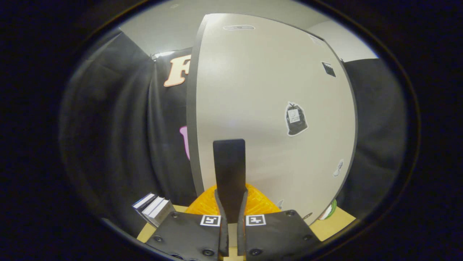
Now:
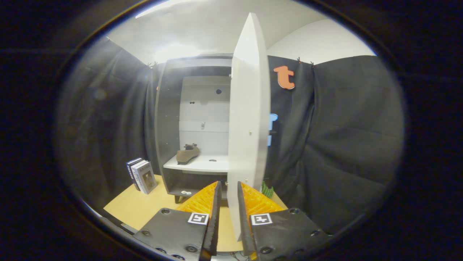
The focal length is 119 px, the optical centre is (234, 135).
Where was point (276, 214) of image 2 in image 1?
on the gripper
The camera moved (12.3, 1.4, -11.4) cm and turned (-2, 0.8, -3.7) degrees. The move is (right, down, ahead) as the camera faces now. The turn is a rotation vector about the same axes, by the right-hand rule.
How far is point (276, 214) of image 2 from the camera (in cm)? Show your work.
Match in image 1: it moves with the camera, so can't triangulate
Depth by eye ≈ 6.0 cm
